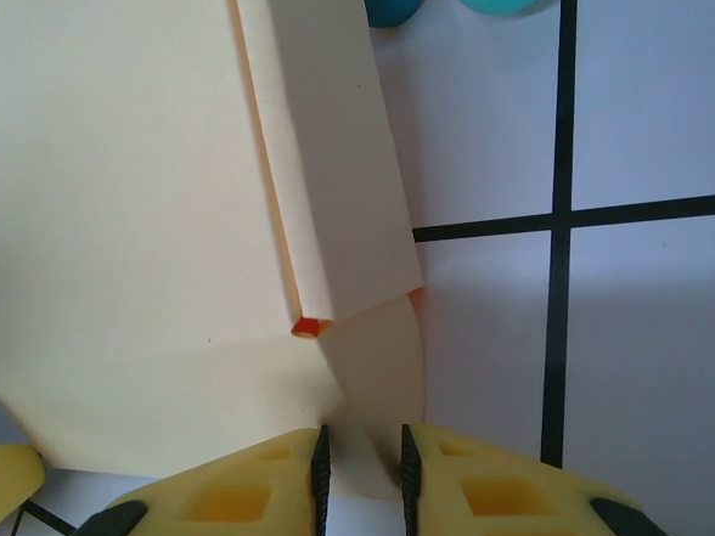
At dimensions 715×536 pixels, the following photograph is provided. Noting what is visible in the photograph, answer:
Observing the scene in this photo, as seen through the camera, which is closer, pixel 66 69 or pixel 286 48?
pixel 286 48

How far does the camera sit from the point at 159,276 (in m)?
0.103

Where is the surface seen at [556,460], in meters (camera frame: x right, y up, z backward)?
(0.036, -0.035, -0.087)

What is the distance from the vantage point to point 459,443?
3.13 inches

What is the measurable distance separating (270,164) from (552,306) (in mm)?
62

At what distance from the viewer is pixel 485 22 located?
133mm

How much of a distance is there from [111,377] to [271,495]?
0.251ft

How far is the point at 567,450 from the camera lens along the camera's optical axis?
8.6 centimetres

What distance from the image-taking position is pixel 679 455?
0.252 feet

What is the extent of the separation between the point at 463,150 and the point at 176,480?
97mm

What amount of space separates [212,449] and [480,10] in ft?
0.401

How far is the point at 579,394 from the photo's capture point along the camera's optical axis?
3.48 inches

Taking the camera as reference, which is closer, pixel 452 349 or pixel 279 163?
pixel 279 163

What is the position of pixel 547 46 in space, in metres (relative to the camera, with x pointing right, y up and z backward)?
(0.047, 0.055, -0.119)

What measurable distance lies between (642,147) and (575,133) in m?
0.014

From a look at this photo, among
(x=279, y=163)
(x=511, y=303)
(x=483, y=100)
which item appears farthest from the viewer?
(x=483, y=100)

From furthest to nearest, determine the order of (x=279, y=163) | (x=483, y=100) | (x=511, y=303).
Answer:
(x=483, y=100)
(x=511, y=303)
(x=279, y=163)

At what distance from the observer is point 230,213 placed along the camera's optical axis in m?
0.088

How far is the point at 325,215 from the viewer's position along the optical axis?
0.084m

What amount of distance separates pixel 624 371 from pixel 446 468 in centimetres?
3.9

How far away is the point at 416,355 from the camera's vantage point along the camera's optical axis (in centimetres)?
10.7

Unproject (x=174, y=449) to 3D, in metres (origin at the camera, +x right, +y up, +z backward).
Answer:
(-0.046, -0.045, -0.118)

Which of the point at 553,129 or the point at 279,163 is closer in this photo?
the point at 279,163
